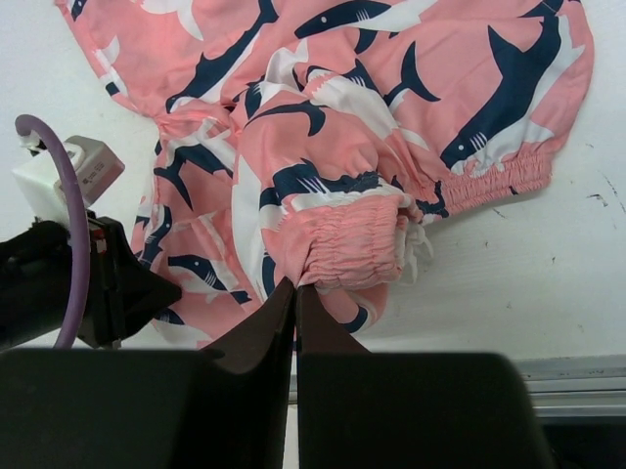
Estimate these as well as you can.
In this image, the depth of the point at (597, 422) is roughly 31.0cm.
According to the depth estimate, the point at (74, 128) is 41.6cm from the camera.
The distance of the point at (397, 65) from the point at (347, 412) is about 32.2cm.
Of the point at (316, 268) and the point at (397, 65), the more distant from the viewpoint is the point at (397, 65).
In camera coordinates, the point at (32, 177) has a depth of 23.3cm.
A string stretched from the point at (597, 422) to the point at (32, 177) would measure 45.3cm.
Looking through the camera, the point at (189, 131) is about 34.8cm away.
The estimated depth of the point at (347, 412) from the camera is 3.0cm.
